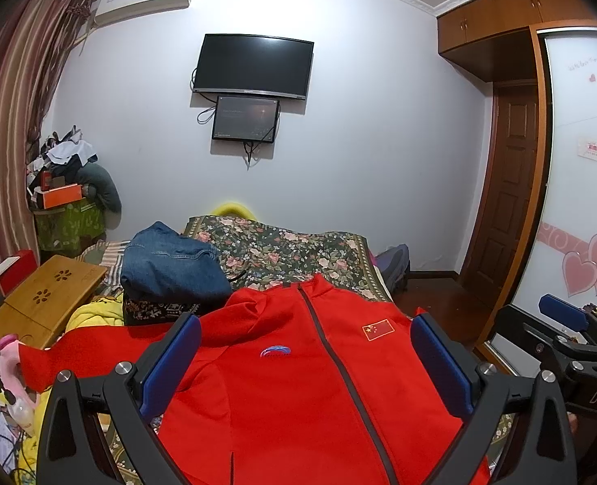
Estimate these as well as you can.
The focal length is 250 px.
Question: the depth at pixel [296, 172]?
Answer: About 1.62 m

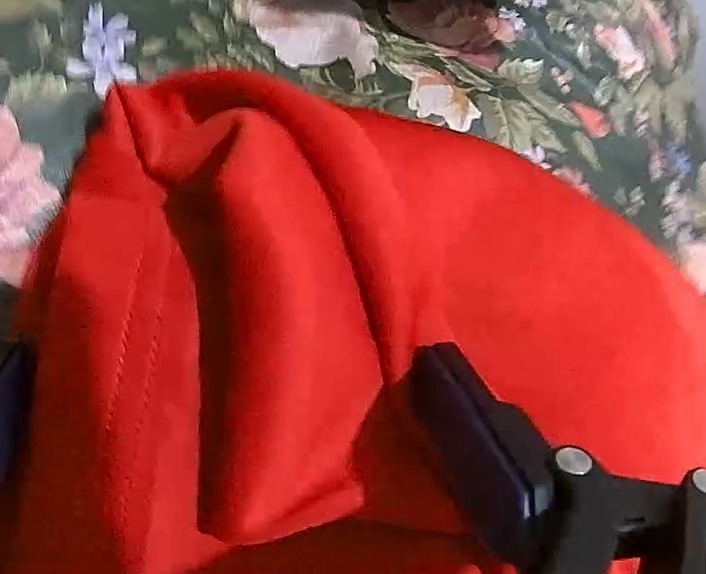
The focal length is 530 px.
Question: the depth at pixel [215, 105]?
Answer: About 0.11 m

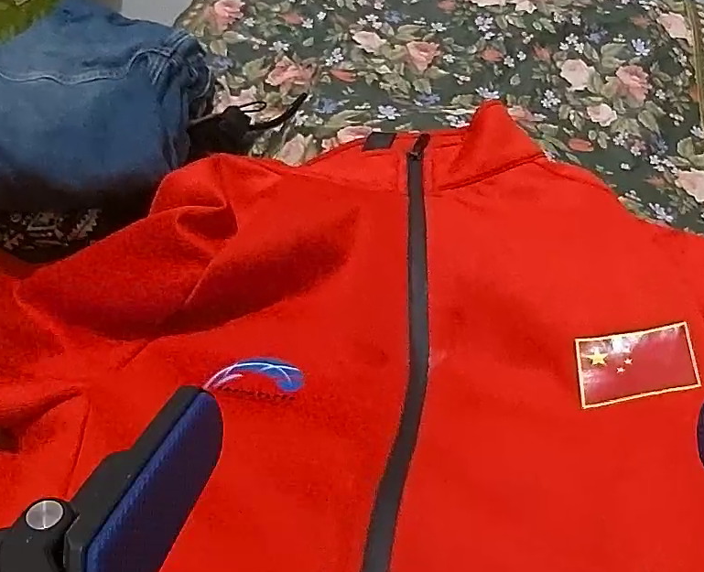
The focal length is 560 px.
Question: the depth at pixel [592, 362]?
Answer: About 0.25 m

